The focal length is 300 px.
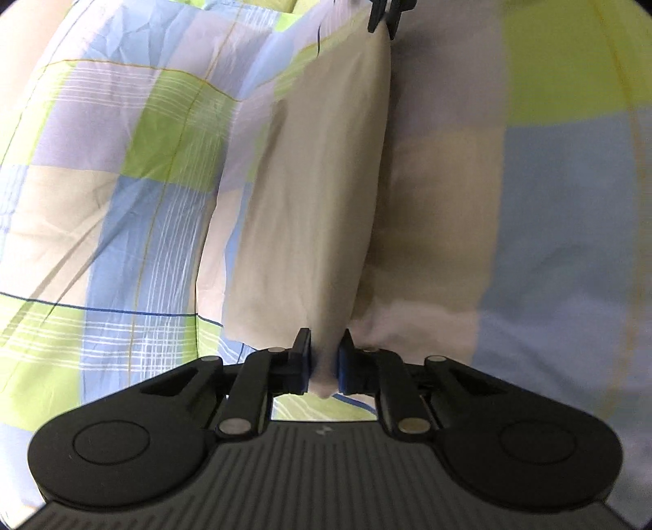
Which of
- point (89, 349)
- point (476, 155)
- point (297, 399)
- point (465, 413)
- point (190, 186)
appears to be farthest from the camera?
point (190, 186)

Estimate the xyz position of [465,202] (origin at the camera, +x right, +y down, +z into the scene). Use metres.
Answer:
(0.067, -0.032, 0.135)

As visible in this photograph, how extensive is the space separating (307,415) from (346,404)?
0.153ft

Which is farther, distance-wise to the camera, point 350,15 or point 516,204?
point 350,15

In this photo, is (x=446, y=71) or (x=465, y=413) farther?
(x=446, y=71)

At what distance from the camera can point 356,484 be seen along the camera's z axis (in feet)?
0.150

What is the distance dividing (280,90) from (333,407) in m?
0.357

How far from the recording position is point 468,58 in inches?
5.31

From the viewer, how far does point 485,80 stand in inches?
4.99

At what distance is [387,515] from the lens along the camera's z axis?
0.126ft

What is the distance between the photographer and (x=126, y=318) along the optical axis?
35.6 cm

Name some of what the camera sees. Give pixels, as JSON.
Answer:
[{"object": "cream cloth garment", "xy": [309, 212]}]

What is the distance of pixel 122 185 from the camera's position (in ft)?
1.126

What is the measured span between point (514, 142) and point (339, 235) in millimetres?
98

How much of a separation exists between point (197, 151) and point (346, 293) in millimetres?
394

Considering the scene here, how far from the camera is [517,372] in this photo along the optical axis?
0.100 metres

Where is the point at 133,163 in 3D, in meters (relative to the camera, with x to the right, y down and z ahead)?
(-0.274, -0.149, 0.349)

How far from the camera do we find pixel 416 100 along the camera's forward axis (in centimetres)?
16.4
